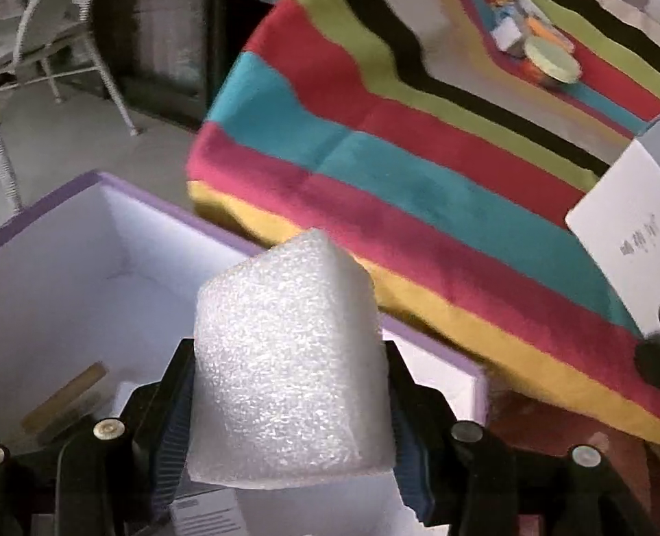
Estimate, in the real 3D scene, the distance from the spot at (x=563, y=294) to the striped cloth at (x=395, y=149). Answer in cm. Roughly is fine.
approx 14 cm
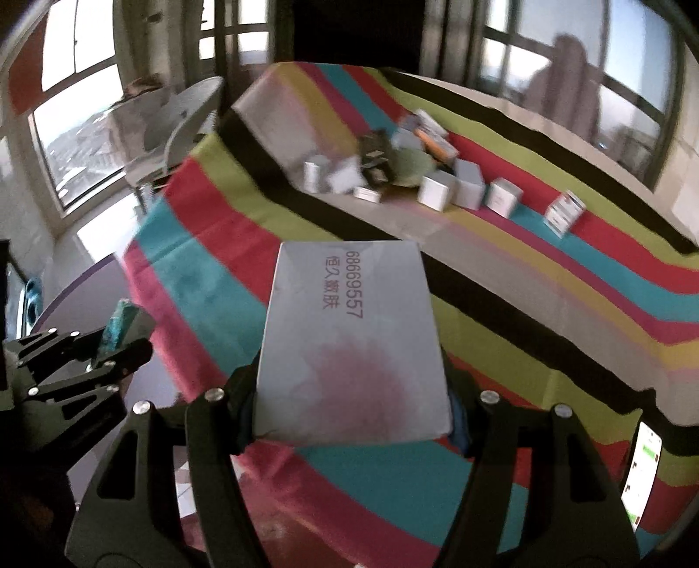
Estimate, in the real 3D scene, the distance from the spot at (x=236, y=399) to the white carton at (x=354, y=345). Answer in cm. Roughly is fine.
approx 5 cm
